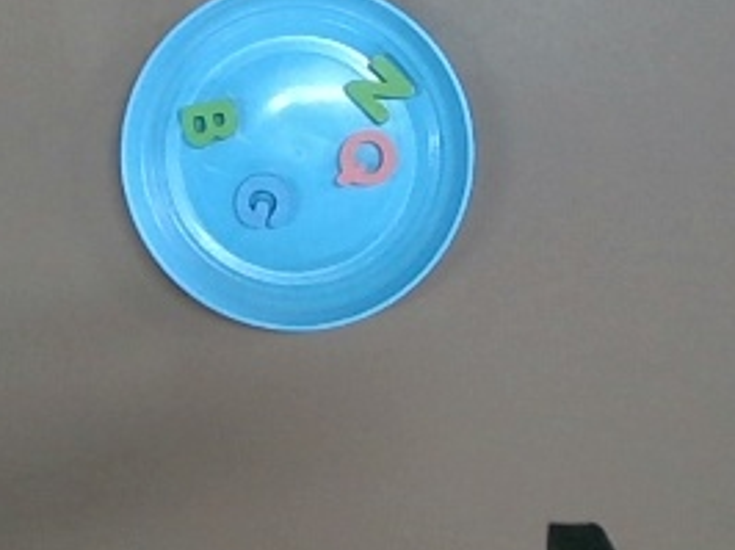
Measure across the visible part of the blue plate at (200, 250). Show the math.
Real size ≈ 20.0 cm
Edge pixels: (120, 154), (476, 154)
Apparent size = 476 - 120 = 356 px
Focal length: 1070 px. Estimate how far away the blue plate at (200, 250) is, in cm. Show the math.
Distance from the camera = focal length · real size / apparent size = 1070 · 20.0 / 356 = 60.1 cm
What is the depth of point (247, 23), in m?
0.61
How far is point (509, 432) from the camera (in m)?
0.63
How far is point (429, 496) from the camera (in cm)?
62.7
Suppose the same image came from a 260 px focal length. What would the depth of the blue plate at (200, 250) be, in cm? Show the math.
Distance from the camera = focal length · real size / apparent size = 260 · 20.0 / 356 = 14.6 cm
